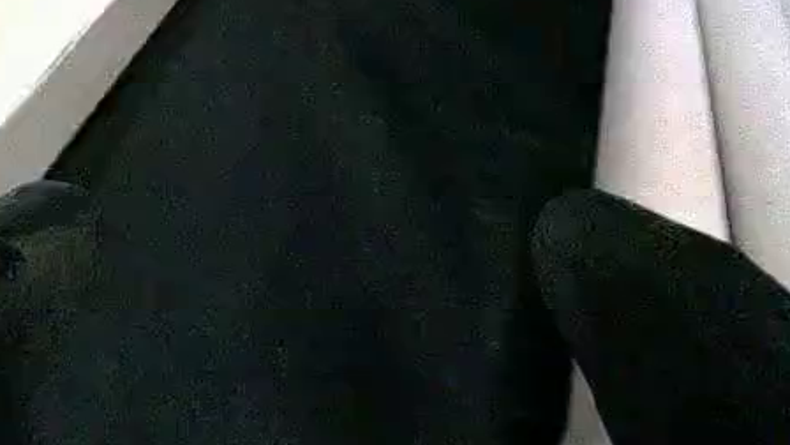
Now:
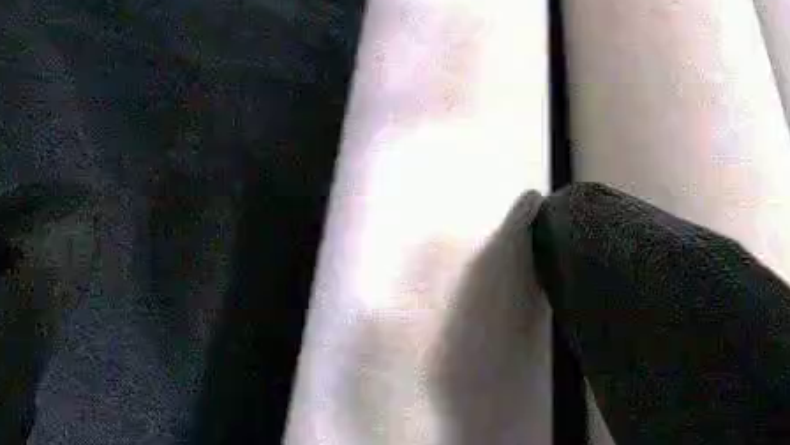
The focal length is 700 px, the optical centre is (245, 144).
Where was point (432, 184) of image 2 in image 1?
[659, 181]
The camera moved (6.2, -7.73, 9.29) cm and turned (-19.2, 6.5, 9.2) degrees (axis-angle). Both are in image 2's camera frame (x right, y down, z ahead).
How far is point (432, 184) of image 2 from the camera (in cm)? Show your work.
In image 1: (659, 181)
Lens distortion: too large to triangulate
Estimated depth ≈ 10.1 cm
